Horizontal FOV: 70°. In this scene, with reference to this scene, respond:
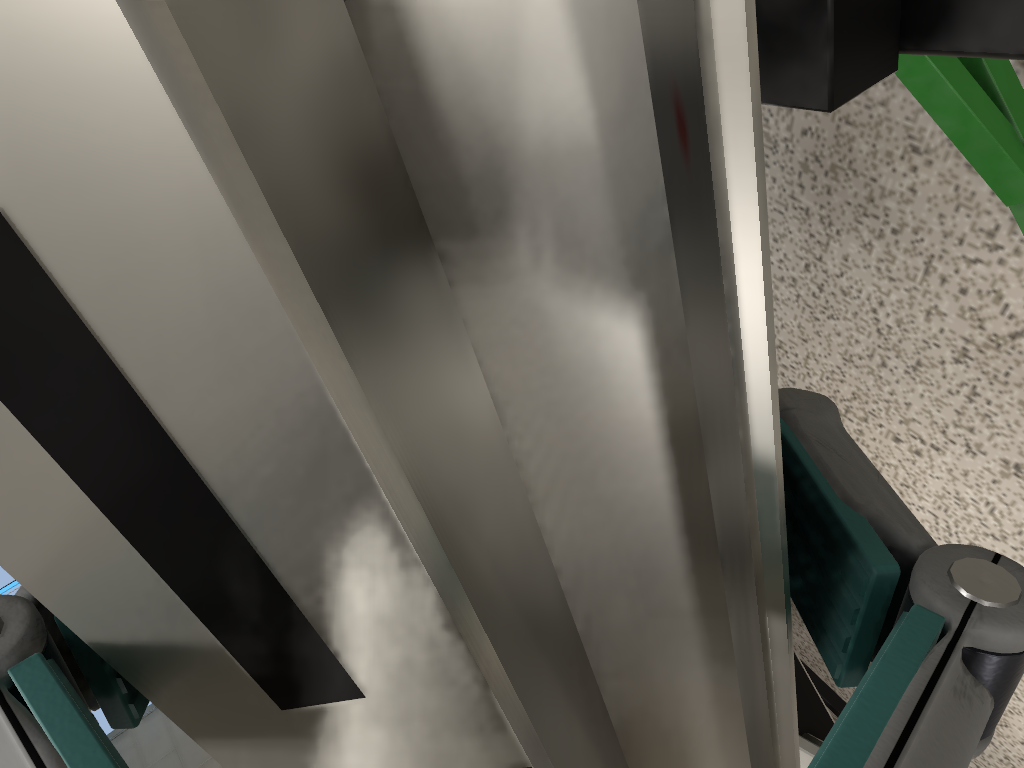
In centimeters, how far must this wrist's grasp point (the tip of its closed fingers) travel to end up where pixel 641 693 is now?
9.5

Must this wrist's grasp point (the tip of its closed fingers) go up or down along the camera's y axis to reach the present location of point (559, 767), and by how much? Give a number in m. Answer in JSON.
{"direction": "down", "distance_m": 0.048}

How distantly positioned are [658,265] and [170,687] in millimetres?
90

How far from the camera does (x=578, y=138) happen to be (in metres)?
0.10

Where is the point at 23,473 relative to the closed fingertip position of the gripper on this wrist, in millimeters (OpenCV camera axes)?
(-42, -5, -66)

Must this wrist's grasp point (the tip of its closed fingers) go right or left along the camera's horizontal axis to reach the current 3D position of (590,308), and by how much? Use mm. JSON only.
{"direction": "right", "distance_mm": 18}

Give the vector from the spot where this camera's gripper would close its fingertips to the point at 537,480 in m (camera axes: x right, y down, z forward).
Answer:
(0.010, 0.006, 0.006)

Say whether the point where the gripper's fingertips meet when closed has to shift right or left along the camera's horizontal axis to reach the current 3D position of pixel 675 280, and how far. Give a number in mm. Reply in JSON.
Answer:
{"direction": "right", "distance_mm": 31}

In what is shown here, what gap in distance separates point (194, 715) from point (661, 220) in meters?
0.10

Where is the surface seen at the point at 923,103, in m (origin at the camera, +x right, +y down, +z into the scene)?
(0.607, -0.414, 1.072)

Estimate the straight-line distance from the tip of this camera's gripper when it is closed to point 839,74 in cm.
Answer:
28.2

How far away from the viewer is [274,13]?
0.213 ft

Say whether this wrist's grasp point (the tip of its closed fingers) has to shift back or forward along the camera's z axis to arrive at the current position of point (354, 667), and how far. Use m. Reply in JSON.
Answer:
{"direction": "back", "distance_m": 0.045}

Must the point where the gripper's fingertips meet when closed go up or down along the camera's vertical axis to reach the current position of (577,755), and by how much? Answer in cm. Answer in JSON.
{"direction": "down", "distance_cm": 5.5}

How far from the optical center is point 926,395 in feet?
5.24

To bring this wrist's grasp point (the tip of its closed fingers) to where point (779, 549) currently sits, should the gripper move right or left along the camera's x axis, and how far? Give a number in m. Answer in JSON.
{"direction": "right", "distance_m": 0.039}

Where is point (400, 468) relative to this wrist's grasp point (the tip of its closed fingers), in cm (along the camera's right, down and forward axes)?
(-0.6, -0.5, -6.3)

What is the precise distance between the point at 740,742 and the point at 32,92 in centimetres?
22.1

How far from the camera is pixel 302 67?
6.9cm

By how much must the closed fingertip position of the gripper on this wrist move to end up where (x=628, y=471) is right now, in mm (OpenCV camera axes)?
(28, 4, 5)
